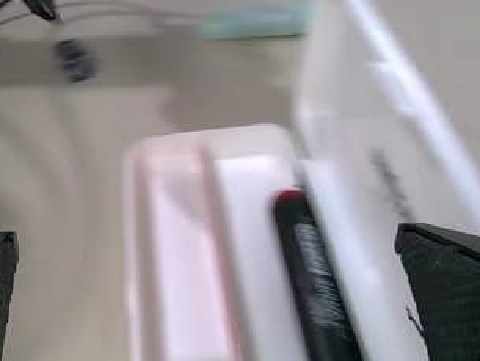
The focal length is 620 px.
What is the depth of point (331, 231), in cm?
26.8
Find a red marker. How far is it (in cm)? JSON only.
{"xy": [323, 347], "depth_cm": 22.2}
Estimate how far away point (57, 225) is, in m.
0.30
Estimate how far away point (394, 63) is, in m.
0.21
